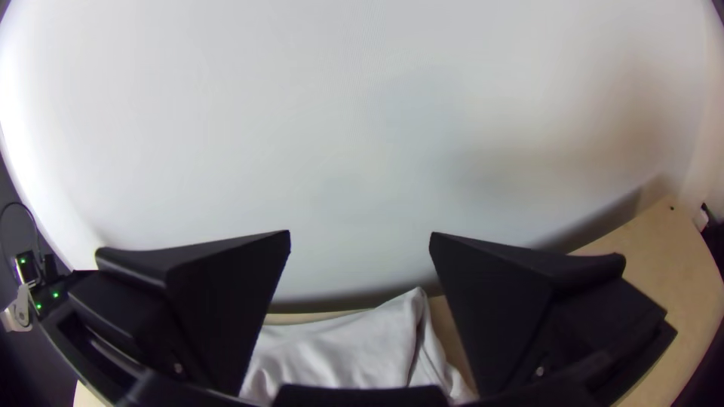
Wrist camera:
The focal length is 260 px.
The distance between the lens and pixel (274, 87) is 5.8 inches.
Looking through the camera, pixel (466, 54) is about 5.2 inches away.
The depth of pixel (312, 304) is 10.9 inches.
Pixel (240, 35) is at a depth of 5.1 inches.
The nearer to the camera, of pixel (310, 135) and pixel (341, 74), is pixel (341, 74).
